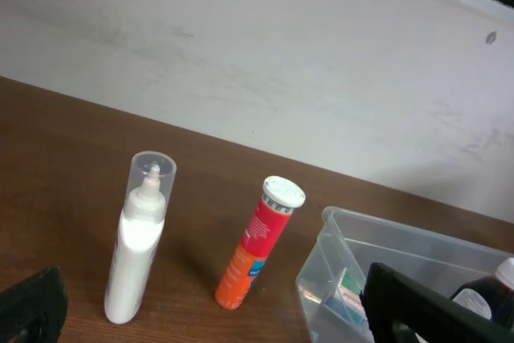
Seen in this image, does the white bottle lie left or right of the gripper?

left

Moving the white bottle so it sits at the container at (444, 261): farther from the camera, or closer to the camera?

farther

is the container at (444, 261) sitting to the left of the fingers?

No

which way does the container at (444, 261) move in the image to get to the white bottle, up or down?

up

